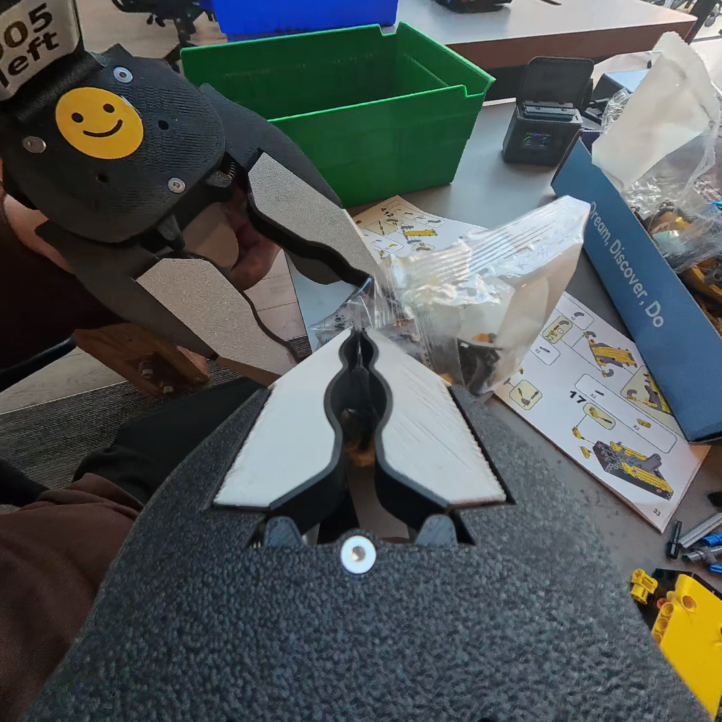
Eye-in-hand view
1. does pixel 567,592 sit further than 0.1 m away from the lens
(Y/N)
N
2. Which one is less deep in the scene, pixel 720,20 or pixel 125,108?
pixel 125,108
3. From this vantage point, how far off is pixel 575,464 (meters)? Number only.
0.210
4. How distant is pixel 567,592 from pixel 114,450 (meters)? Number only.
0.418
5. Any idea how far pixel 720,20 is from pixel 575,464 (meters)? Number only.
5.300
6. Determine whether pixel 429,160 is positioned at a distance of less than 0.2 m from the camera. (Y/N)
N
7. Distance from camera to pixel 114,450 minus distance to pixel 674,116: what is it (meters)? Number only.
0.126
